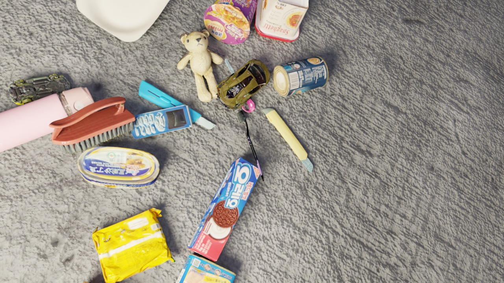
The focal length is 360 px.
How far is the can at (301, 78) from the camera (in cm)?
85.3
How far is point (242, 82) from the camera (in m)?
0.818
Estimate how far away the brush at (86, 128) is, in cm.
66.5
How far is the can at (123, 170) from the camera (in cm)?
69.4
